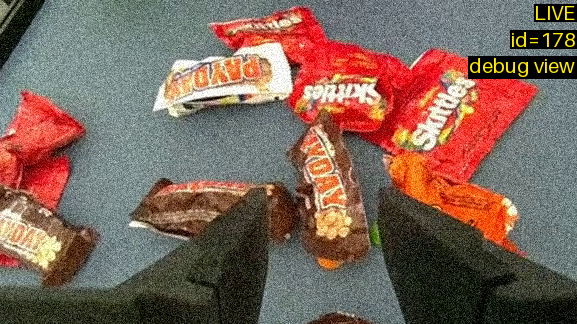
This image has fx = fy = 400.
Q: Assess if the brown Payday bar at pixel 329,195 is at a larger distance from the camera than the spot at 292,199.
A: No
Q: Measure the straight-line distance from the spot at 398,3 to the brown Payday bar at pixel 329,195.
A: roughly 0.184 metres
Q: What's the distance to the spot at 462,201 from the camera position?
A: The depth is 0.189 metres.
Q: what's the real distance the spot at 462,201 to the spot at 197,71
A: Close to 0.182 metres.
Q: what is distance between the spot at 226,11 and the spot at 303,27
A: Looks like 0.089 metres.
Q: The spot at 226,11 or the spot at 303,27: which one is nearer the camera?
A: Looks like the spot at 303,27.
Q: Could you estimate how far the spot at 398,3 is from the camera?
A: It's 0.296 metres away.
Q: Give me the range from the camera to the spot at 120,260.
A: It's about 0.242 metres away.
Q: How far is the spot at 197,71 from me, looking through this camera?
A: Its depth is about 0.265 metres.
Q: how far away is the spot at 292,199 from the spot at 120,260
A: Approximately 0.113 metres.
